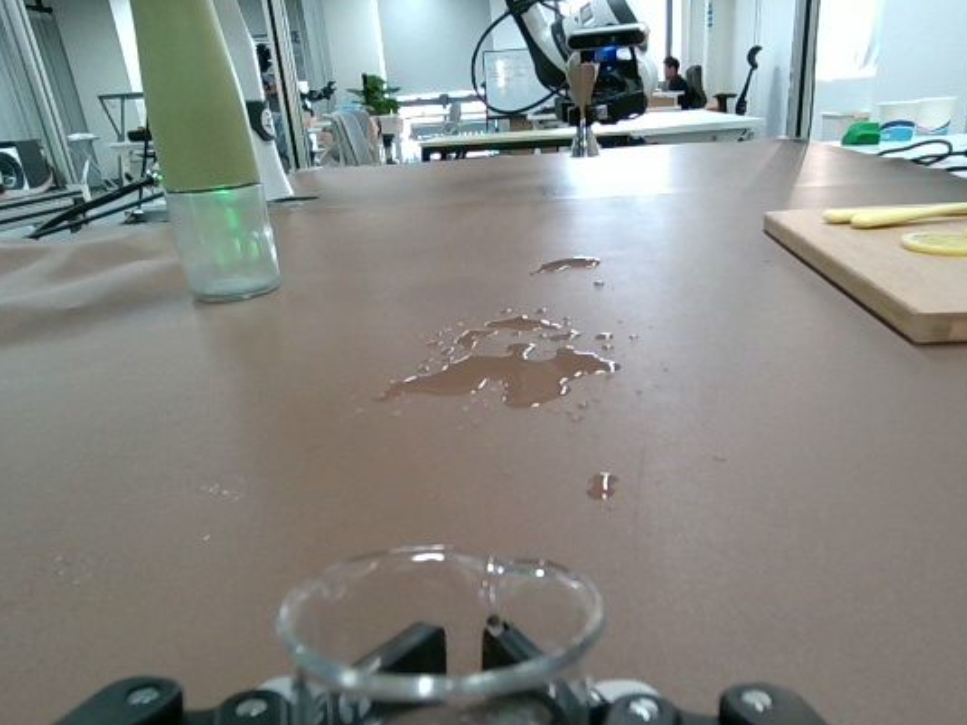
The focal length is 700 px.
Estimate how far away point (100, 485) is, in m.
0.276
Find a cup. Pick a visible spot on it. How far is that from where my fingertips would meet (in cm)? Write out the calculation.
Where the fingertips would meet: at (472, 646), depth ≈ 16.4 cm
Cup: at (443, 686), depth ≈ 11.2 cm
Forward = object depth - fingertip depth = 11.2 - 16.4 = -5.2 cm
Right of the fingertips ≈ -0.1 cm
Down from the fingertips ≈ -1.2 cm
Straight-line distance = sqrt(forward^2 + right^2 + down^2) = sqrt((-5.2)^2 + (-0.1)^2 + (-1.2)^2) = 5.3 cm
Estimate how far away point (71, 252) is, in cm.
73.4
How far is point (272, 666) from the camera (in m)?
0.179
